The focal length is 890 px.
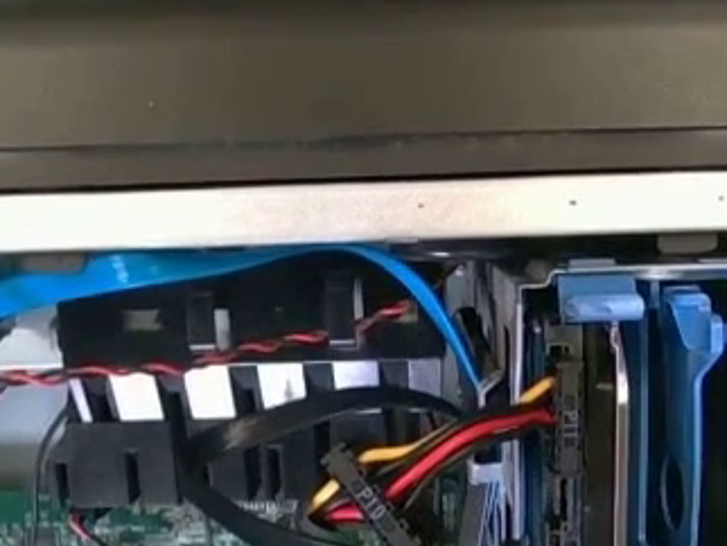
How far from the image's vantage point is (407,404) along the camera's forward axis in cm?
22.7

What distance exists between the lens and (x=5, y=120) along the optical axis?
0.171m

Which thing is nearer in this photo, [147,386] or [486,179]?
[486,179]

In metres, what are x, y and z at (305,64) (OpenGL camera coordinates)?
(-0.010, 0.037, -0.168)

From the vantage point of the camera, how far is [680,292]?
0.203m

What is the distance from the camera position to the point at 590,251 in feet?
0.620

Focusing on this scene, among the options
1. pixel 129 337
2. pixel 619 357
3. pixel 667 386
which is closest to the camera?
pixel 619 357

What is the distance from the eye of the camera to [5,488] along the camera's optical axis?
13.63 inches

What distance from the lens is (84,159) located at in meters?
0.172

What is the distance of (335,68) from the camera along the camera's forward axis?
0.549 feet

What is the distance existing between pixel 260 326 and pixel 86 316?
48 mm

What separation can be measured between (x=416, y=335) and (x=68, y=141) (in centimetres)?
10.5

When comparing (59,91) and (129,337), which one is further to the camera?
(129,337)

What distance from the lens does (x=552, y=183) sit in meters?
0.167

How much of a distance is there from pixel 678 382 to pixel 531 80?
91mm

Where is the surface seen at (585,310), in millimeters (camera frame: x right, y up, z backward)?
(45, -8, -178)

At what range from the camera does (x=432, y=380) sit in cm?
24.4

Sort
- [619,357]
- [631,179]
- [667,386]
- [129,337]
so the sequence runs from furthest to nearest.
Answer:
[129,337]
[667,386]
[619,357]
[631,179]

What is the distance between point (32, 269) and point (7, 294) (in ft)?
0.046

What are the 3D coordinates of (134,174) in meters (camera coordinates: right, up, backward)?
(-0.042, 0.018, -0.172)

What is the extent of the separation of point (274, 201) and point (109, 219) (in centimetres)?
3.1

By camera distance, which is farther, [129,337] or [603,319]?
[129,337]
